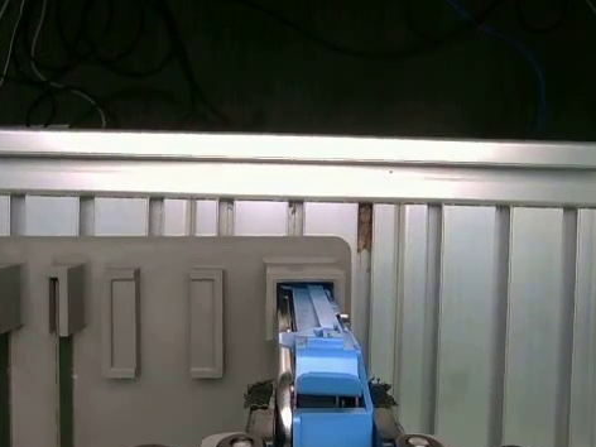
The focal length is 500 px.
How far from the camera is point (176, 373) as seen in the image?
0.277 metres

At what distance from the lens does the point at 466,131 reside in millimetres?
1119

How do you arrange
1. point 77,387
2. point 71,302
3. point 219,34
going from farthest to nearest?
point 219,34 → point 77,387 → point 71,302

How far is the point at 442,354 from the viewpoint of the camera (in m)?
0.293

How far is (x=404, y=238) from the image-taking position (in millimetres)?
289

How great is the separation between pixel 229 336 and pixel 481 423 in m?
0.156

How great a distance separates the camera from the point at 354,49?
1.091 m

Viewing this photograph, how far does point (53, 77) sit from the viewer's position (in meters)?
1.080

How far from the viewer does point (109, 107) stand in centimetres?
108.4

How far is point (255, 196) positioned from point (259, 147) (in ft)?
0.092

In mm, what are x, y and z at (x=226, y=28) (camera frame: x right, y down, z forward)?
(-157, -429, 1077)

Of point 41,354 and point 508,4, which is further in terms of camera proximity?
point 508,4

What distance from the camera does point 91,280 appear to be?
0.885ft

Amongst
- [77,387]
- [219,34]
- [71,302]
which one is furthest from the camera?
[219,34]

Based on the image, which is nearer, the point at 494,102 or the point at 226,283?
the point at 226,283

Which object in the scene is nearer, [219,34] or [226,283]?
[226,283]

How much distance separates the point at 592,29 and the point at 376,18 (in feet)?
1.604

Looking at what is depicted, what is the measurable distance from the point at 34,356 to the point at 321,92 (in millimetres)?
919

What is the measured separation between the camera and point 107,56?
3.536 ft

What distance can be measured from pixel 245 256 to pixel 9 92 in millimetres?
1061

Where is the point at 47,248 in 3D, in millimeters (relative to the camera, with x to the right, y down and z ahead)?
(-138, 14, 270)

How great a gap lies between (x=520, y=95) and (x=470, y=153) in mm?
956

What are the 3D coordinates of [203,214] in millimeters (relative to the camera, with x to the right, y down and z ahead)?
(-53, -5, 282)
